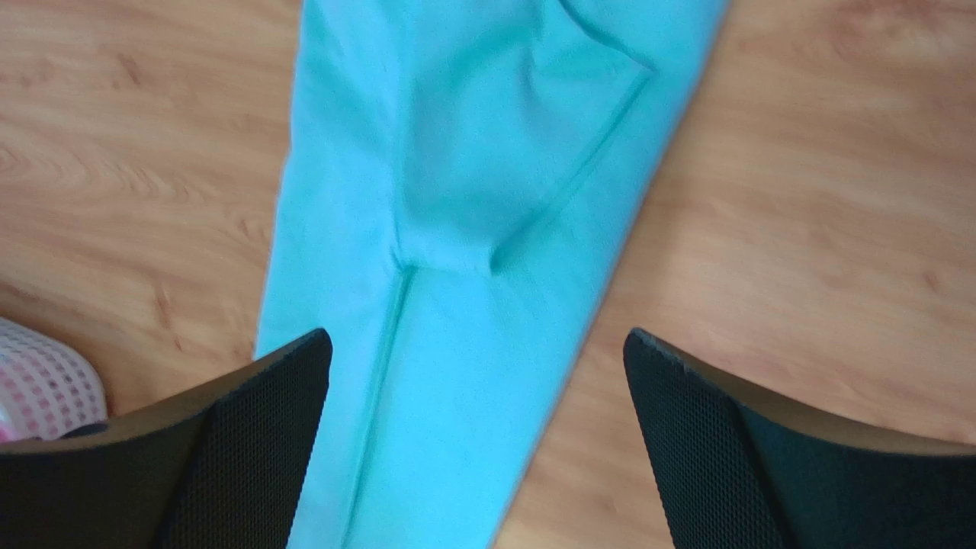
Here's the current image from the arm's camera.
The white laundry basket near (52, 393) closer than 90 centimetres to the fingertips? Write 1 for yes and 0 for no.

1

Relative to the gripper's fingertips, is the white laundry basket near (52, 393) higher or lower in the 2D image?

lower

